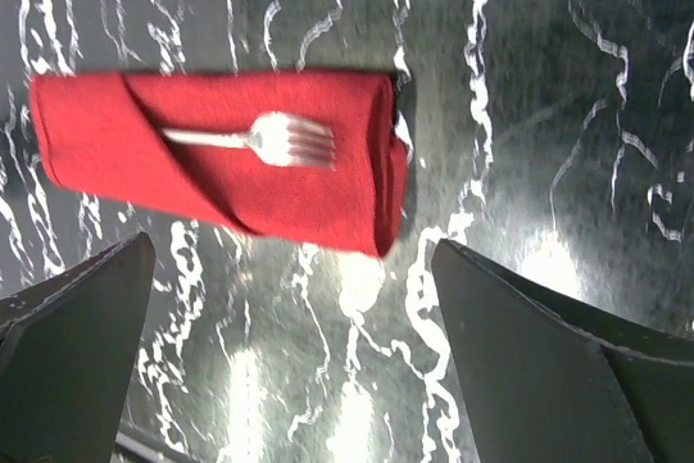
Find the depth of the silver fork at (284, 140). Use inches.

approximately 10.3 inches

If the gripper moves 10 inches in the direction it points, is it still short of the red cloth at (96, 119), or not?

nope

side-to-side offset of the red cloth at (96, 119) from fingertips
Use inches.

left: 4.9 inches

Where does the silver fork at (284, 140) sit laterally compared with the fingertips? Use inches.

left: 0.1 inches

